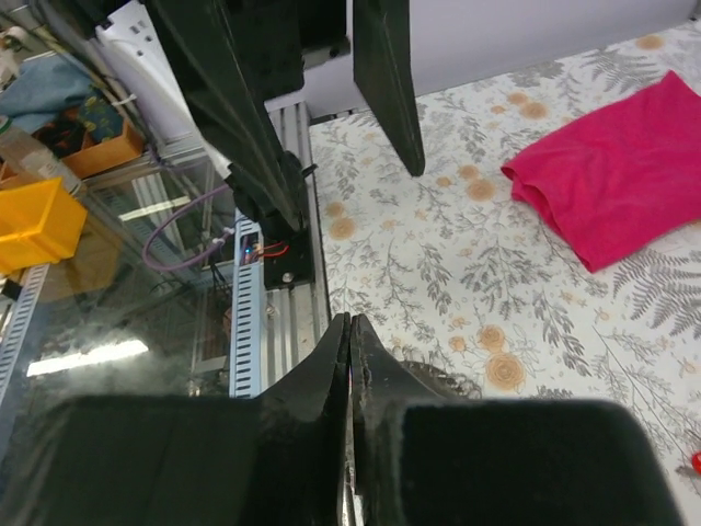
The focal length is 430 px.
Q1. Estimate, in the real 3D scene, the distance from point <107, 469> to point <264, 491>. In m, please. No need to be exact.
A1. 0.01 m.

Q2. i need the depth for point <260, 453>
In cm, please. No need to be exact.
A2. 3 cm.

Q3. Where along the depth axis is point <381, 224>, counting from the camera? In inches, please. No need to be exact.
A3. 24 in.

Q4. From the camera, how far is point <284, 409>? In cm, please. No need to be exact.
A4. 4 cm.

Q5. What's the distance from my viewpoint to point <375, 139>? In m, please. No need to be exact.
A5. 0.71 m.

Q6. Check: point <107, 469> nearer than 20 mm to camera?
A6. No.

